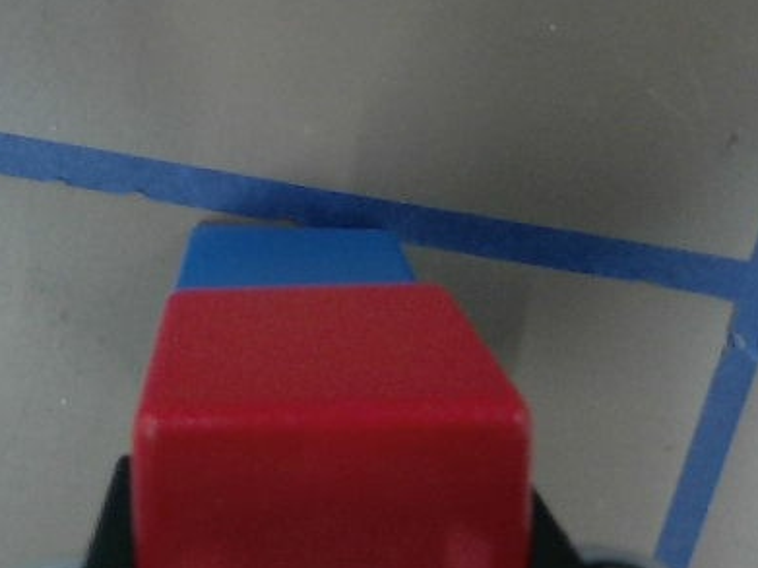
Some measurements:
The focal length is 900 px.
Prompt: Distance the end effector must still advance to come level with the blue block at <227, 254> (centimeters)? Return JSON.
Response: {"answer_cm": 3.5}

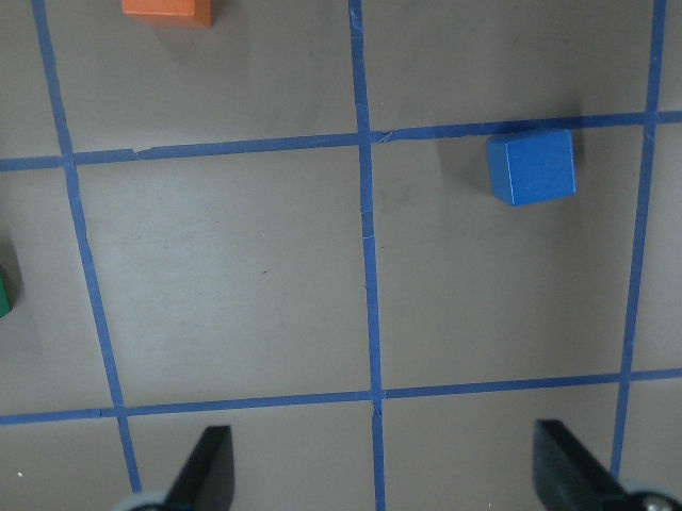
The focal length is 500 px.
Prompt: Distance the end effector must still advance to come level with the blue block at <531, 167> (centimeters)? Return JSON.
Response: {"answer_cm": 21.9}

